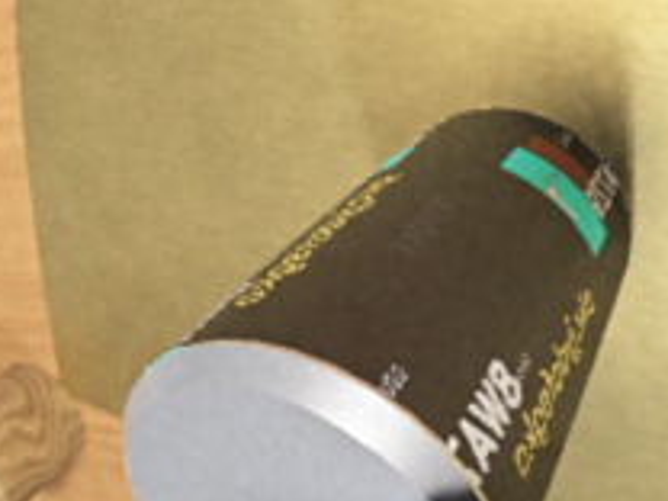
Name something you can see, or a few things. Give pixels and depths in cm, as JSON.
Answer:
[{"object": "cylinder", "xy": [8, 441], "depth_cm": 31.2}, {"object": "can", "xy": [383, 380], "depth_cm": 10.6}]

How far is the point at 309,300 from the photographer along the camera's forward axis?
0.392ft

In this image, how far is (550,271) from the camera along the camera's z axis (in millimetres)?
146

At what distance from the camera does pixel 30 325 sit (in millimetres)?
335

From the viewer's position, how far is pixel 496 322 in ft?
0.415
